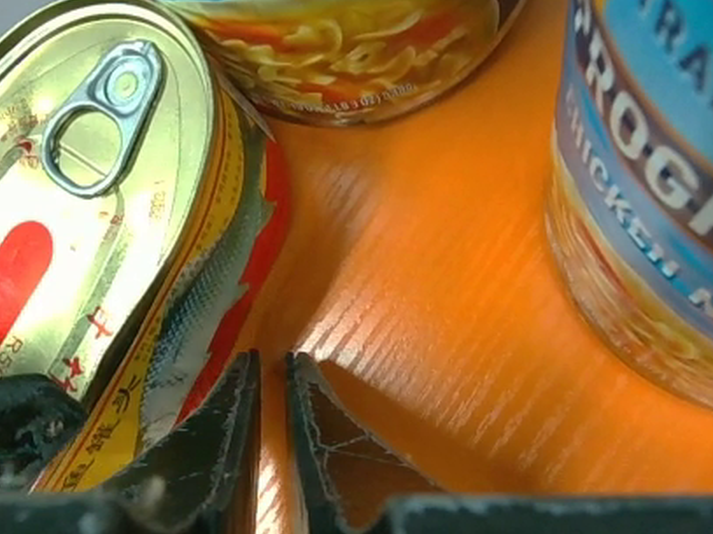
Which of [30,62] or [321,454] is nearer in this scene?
[321,454]

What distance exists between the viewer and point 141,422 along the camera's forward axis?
0.130 meters

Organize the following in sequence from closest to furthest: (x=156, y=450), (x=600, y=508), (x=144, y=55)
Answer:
1. (x=600, y=508)
2. (x=156, y=450)
3. (x=144, y=55)

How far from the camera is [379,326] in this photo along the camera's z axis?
0.149 metres

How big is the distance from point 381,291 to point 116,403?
0.061m

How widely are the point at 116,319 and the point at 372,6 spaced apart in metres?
0.069

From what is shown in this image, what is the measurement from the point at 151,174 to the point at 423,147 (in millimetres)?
62

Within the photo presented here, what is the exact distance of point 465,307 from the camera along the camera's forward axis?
146 millimetres

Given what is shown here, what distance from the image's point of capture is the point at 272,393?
0.493 ft

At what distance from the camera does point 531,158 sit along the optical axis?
149 millimetres

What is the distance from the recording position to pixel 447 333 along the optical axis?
146mm

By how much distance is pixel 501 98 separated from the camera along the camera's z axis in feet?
0.501

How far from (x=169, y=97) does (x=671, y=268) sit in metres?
0.088

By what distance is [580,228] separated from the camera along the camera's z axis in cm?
9.8

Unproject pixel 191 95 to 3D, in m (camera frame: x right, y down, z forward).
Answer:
(-0.030, -0.031, 0.121)

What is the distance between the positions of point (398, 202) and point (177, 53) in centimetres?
5.7

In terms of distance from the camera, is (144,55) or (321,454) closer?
(321,454)

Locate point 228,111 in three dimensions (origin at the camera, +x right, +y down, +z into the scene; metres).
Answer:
(-0.024, -0.029, 0.125)

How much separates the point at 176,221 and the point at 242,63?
3.6 cm

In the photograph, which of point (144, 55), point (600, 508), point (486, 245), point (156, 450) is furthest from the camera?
point (486, 245)

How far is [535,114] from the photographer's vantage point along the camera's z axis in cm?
15.1

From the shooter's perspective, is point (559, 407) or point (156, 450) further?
point (559, 407)

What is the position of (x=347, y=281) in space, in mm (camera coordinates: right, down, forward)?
(-2, 3, 152)
